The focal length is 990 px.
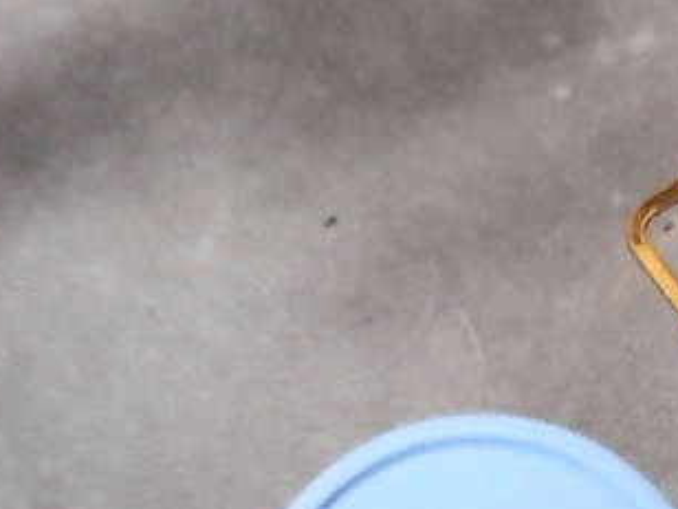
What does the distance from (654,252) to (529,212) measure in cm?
4.7

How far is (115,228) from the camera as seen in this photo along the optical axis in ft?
1.286

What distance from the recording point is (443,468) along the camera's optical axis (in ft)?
0.384

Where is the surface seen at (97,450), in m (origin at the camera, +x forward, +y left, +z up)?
(0.351, 0.082, -0.068)

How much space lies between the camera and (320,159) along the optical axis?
15.19 inches

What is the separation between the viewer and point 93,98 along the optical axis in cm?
42.3

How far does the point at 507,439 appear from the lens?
116mm

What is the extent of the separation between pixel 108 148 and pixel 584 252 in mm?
191

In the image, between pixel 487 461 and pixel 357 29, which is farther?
pixel 357 29

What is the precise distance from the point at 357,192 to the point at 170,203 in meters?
0.072

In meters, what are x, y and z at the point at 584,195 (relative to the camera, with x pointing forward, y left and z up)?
(0.353, -0.088, 0.022)

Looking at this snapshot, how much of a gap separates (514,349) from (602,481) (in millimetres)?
222

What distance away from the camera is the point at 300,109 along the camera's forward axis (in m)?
0.398

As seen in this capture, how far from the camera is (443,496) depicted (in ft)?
0.378

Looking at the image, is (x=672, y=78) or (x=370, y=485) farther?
(x=672, y=78)

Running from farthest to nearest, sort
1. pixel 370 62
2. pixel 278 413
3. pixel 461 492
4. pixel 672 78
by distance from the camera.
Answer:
pixel 370 62 > pixel 672 78 > pixel 278 413 > pixel 461 492

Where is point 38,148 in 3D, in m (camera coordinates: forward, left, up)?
(0.418, 0.116, 0.040)

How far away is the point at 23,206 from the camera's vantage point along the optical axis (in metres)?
0.406

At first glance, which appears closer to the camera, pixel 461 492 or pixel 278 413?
pixel 461 492

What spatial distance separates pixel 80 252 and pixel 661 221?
0.215 m

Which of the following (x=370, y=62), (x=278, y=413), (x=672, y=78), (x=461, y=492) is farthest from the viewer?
(x=370, y=62)

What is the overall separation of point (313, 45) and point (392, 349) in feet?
0.450

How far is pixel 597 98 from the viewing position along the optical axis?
370 millimetres
